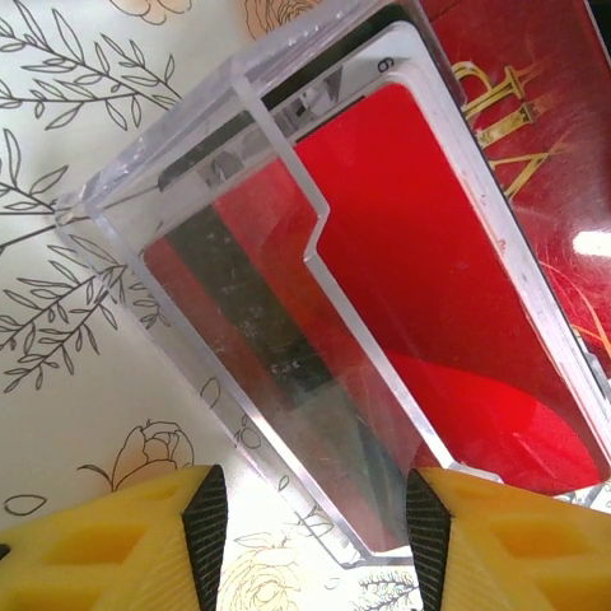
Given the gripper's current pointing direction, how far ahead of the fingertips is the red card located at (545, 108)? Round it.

Around 3cm forward.

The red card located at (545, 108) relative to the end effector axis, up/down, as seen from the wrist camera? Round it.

It's 6cm up.

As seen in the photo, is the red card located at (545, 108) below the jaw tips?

No.

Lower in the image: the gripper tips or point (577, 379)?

The gripper tips are lower in the image.

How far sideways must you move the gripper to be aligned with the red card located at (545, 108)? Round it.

4cm to the right, approximately.

